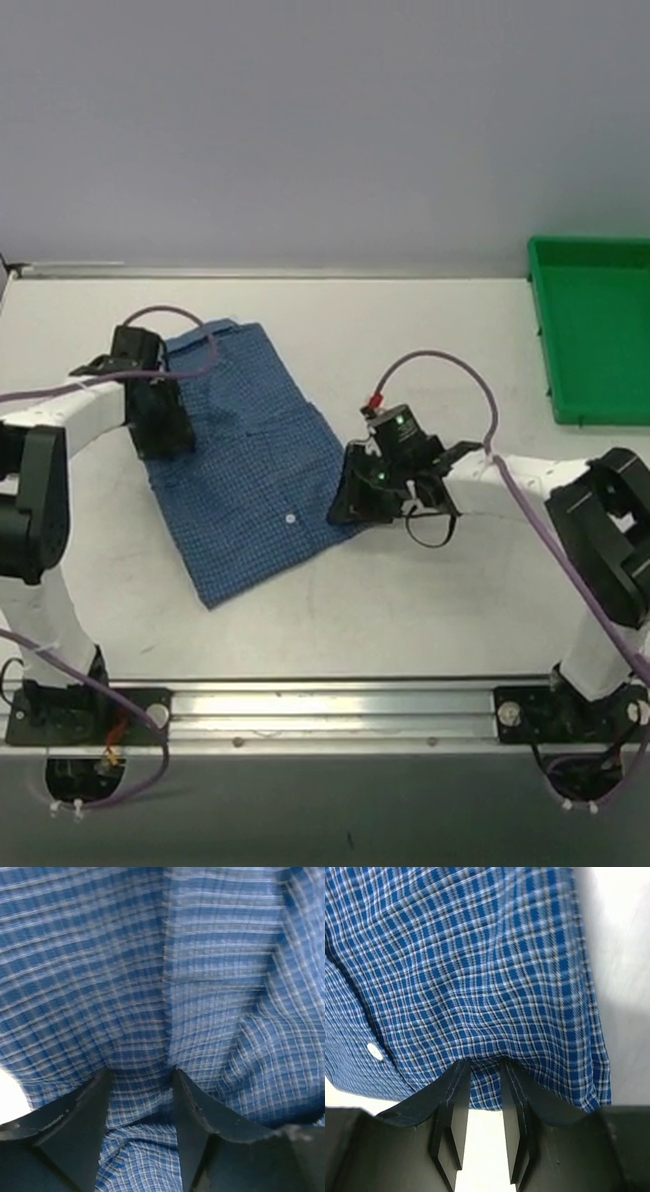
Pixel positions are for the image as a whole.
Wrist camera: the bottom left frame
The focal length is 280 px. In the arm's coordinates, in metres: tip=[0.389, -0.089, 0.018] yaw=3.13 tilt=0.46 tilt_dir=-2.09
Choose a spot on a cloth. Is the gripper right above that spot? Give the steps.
Cloth: at (208, 974)
Where the gripper would land: (140, 1074)
Error right in the image ≈ 0.030 m
Error up in the image ≈ 0.053 m
Image right, in the arm's axes = (cos(yaw), sin(yaw)) = (cos(3.13), sin(3.13)) = (-1.000, 0.012)
Image up, in the arm's axes = (-sin(yaw), cos(yaw)) = (-0.012, -1.000)
Move = error right × image right + error up × image up = 0.030 × (-1.000, 0.012) + 0.053 × (-0.012, -1.000) = (-0.031, -0.053) m
Target = tip + move = (0.389, -0.089) + (-0.031, -0.053) = (0.358, -0.142) m
Length of the move = √((-0.031)² + (-0.053)²) = 0.061 m
Lined up (within 0.02 m)? 0.061 ≥ 0.02, so no
